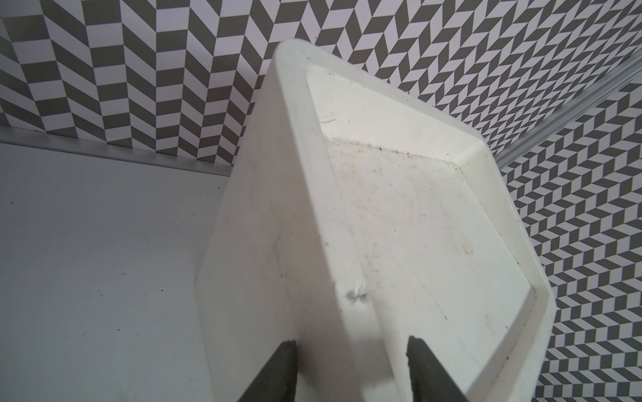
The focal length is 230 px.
**Which has the larger depth value, pixel [517, 293] or pixel [88, 53]?
a) pixel [517, 293] b) pixel [88, 53]**
b)

**Which has the larger depth value, pixel [529, 175] or pixel [365, 245]?
a) pixel [529, 175] b) pixel [365, 245]**
a)

**Which has the larger depth value, pixel [470, 303] or pixel [552, 124]?
a) pixel [552, 124] b) pixel [470, 303]**
a)

